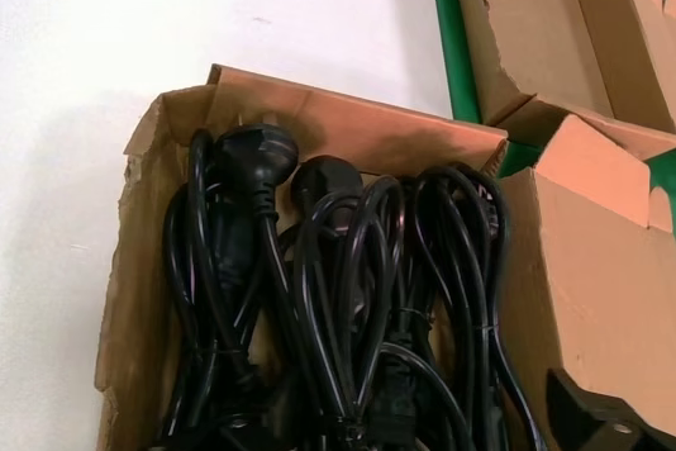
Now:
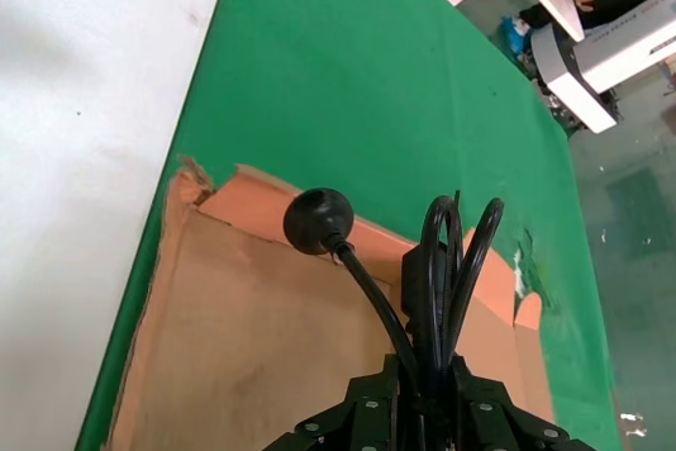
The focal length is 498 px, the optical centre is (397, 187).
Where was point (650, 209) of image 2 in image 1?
out of view
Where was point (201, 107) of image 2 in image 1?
out of view
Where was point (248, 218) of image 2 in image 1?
out of view
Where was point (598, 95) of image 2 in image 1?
out of view
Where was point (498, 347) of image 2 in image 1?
[655, 16]
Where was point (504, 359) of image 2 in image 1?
[661, 25]
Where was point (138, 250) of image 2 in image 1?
out of view
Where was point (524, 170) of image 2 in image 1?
out of view
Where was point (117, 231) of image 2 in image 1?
out of view
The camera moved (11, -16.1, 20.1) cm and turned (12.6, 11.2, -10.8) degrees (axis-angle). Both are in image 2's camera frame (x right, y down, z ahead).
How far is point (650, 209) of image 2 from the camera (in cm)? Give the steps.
In image 1: out of view, so can't triangulate
Depth by eye ≈ 408.6 cm
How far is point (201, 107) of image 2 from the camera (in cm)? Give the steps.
In image 1: out of view, so can't triangulate
Depth by eye ≈ 33.8 cm
